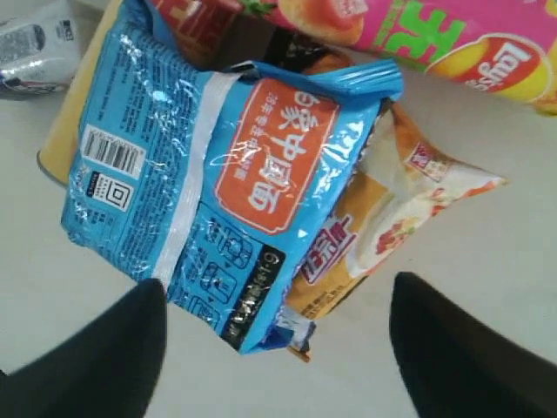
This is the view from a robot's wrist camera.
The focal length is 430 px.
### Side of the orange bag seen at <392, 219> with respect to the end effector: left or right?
right

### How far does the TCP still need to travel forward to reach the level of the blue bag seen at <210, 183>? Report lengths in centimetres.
8.1

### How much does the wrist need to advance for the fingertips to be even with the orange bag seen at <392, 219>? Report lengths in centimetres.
7.2

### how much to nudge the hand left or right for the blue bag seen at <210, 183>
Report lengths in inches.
left by 1.1

